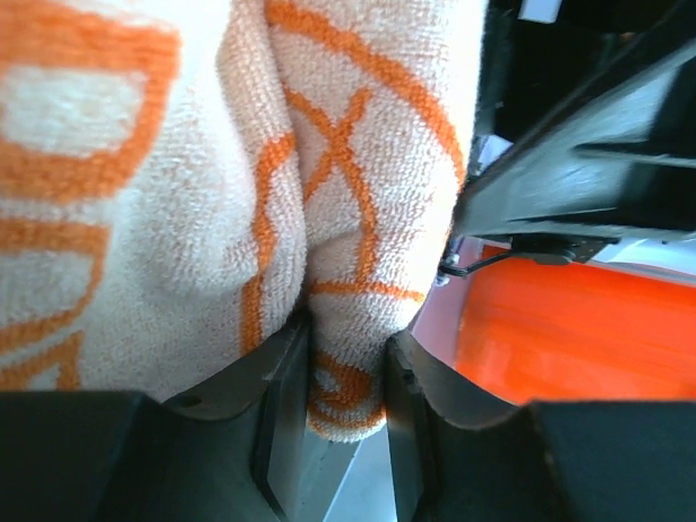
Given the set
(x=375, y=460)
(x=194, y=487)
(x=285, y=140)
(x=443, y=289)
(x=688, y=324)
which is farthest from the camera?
(x=688, y=324)

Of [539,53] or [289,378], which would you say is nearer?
[289,378]

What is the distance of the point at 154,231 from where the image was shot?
0.311 feet

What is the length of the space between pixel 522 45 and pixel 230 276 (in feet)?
0.544

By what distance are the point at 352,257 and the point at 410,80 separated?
45mm

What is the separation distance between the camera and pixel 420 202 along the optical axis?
0.364 ft

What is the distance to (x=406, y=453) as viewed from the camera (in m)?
0.080

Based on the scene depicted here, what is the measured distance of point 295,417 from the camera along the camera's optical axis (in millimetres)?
94

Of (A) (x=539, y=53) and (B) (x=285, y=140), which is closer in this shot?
(B) (x=285, y=140)

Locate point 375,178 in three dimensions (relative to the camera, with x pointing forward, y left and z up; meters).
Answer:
(0.109, -0.007, 0.020)

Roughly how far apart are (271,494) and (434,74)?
92 millimetres

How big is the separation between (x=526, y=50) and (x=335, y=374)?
0.535 ft

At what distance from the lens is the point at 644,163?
0.443 ft

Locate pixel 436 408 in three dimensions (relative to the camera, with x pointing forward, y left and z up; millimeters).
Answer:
(70, -14, -24)

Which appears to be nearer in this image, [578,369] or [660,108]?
[660,108]

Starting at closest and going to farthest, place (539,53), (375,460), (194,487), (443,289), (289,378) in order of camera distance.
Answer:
1. (194,487)
2. (289,378)
3. (539,53)
4. (375,460)
5. (443,289)

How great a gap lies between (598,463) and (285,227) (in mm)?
93

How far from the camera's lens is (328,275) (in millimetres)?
119

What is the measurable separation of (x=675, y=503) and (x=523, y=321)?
704 mm

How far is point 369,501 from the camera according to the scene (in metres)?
0.423

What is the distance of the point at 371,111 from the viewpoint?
10.5 centimetres

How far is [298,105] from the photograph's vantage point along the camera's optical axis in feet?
0.364

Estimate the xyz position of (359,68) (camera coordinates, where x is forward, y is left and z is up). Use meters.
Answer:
(0.103, -0.003, 0.045)
